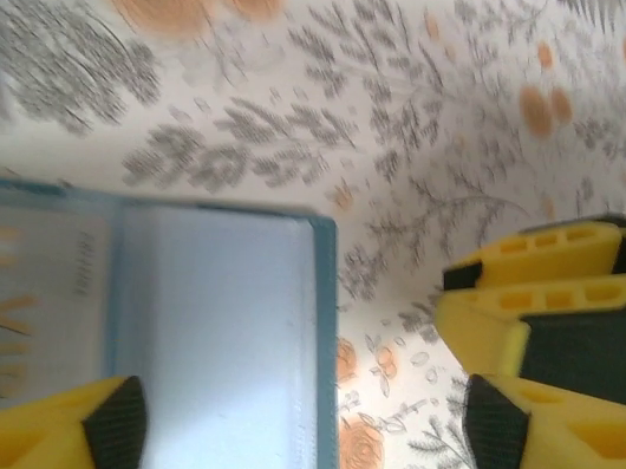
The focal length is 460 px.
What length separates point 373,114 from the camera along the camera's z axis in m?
0.23

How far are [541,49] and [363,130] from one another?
0.21m

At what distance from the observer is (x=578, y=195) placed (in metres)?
0.34

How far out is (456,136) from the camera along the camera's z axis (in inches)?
10.31

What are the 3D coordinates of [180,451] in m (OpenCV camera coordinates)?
(-0.041, 0.066, 0.139)

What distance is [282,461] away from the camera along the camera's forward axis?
157mm

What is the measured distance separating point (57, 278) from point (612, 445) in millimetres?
133

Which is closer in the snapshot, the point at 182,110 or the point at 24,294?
the point at 24,294

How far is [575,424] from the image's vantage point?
70mm

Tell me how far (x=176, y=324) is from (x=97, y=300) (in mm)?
25

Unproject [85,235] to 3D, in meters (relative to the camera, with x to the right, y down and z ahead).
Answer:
(-0.068, 0.000, 0.135)

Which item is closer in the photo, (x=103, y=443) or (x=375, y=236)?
(x=103, y=443)

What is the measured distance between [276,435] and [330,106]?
0.454 ft

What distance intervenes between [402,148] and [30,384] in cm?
18.5

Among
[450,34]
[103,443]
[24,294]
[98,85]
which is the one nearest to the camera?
[103,443]

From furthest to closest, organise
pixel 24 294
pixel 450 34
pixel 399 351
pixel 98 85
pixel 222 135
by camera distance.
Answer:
pixel 450 34 > pixel 399 351 > pixel 222 135 > pixel 98 85 > pixel 24 294

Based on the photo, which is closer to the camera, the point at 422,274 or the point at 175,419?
the point at 175,419

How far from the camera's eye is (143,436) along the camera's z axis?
0.303 ft

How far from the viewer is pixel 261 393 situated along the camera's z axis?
0.15 m

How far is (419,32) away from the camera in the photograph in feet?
0.84

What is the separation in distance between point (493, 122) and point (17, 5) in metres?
0.25

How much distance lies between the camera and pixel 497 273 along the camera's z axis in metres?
0.18

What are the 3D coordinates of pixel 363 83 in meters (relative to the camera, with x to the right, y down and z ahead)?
(0.024, -0.074, 0.224)
